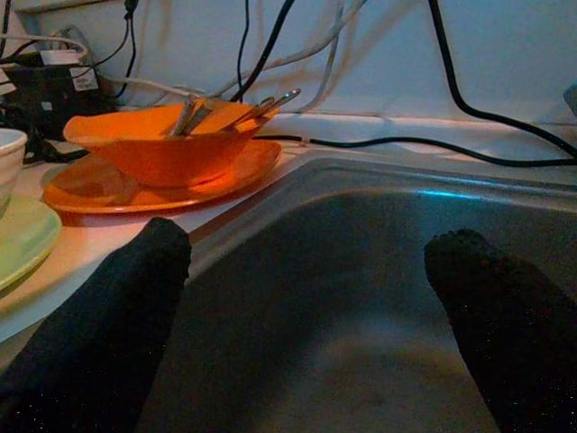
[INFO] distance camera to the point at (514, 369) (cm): 6.9
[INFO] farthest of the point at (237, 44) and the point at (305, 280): point at (237, 44)
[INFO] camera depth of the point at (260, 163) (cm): 36.1
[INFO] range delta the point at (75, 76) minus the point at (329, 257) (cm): 23.3
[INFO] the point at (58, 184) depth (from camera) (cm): 34.4
